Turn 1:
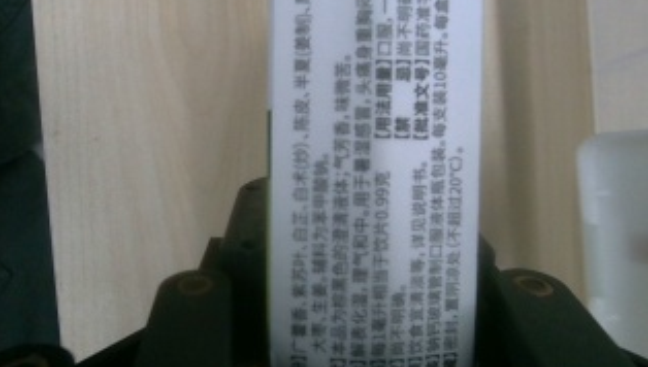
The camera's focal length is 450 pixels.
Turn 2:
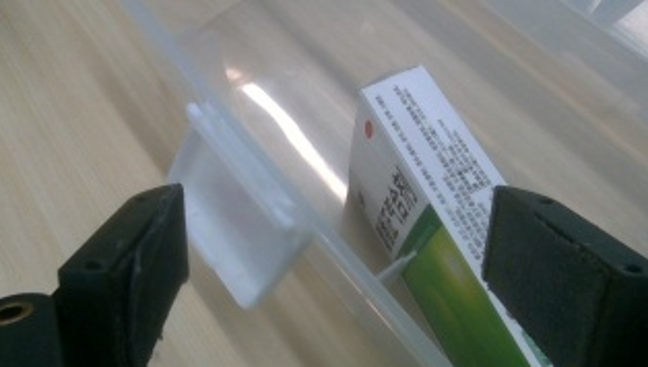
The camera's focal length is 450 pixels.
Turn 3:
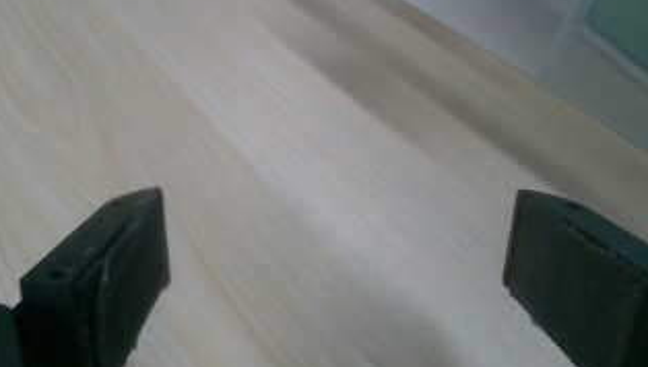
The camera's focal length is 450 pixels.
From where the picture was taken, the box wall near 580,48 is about 18.9 centimeters away.
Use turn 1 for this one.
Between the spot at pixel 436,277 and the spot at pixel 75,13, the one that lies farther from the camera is the spot at pixel 75,13.
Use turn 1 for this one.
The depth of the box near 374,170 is 6.2 centimeters.
